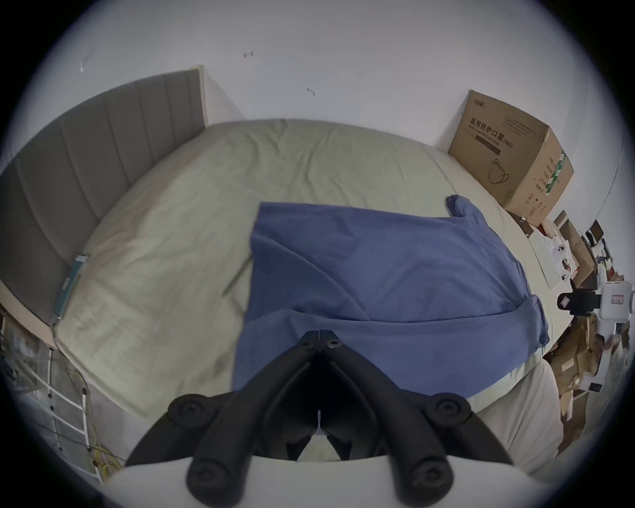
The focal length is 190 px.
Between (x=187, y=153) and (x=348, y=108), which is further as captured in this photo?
(x=348, y=108)

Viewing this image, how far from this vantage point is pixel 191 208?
31.9cm

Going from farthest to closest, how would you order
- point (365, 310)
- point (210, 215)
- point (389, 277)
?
point (210, 215) → point (389, 277) → point (365, 310)

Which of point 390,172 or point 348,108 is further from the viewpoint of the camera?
point 348,108

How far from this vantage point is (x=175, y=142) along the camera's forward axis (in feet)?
1.808

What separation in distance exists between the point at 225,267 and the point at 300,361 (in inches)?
8.30

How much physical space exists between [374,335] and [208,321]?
20.1 centimetres

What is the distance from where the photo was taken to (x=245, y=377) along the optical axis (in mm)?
161

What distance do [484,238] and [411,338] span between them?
0.391 metres

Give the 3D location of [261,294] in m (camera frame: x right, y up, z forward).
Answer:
(-0.071, -0.049, 0.225)

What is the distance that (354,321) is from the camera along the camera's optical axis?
8.28 inches

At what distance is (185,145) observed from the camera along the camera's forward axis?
57.3cm

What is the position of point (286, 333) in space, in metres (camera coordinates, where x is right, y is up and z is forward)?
(-0.034, -0.087, 0.193)

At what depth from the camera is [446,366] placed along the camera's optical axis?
18.4 cm

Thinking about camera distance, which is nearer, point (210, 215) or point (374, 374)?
point (374, 374)

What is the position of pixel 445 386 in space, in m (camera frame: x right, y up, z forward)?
(0.164, -0.170, 0.165)

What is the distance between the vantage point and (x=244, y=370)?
16.6 centimetres

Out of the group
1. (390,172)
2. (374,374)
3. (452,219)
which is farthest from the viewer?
(390,172)

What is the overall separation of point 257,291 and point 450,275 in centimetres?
32.0

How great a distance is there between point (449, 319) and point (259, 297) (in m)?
0.277

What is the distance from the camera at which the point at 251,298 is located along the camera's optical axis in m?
0.220

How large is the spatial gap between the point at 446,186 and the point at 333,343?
2.220 ft

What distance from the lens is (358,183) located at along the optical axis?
0.429 m
